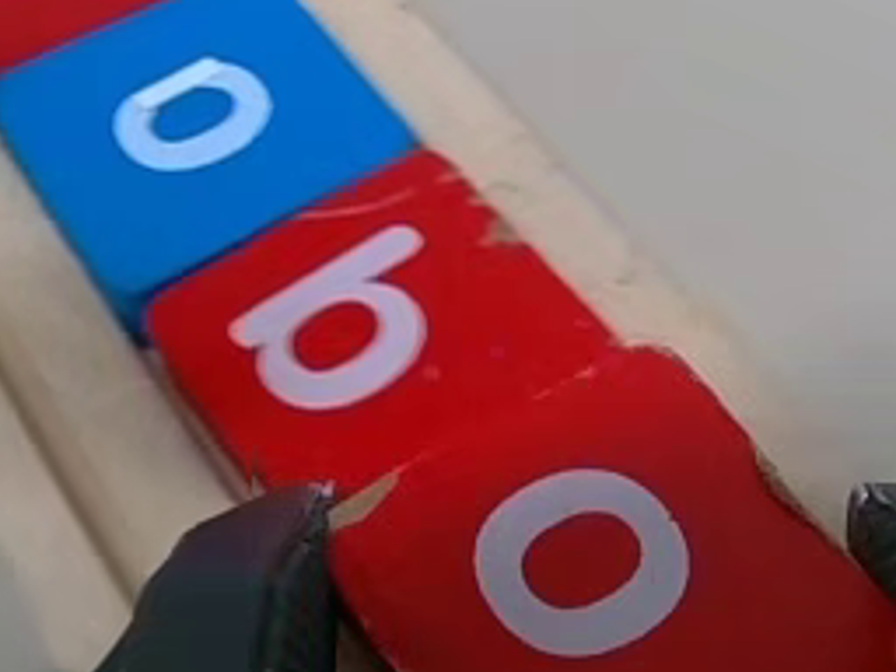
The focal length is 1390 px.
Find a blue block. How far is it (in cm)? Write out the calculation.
Position in the image: (208, 117)
Opposite edges: (54, 214), (328, 32)
Size in the image = √((328 − 54)² + (214 − 32)²) = 329 px
Physical size ≈ 3.2 cm
Distance = focal length × physical size / size in the image = 1390 × 3.2 / 329 = 13.5 cm
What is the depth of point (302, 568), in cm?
9.2
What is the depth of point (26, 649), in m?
0.111
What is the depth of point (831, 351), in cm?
12.2
